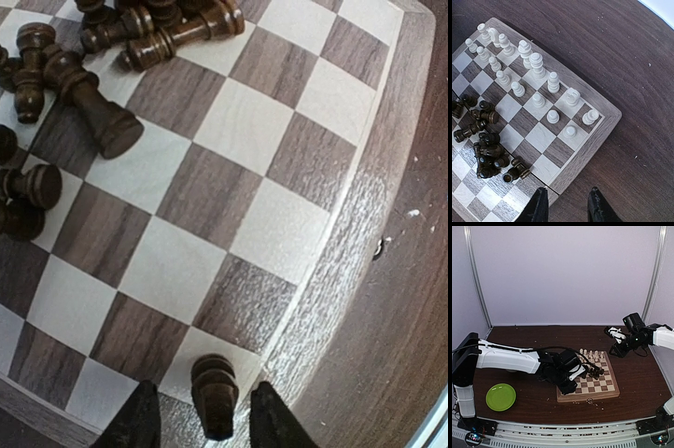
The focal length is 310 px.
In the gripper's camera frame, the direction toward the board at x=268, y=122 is up.
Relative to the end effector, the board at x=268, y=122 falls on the right.
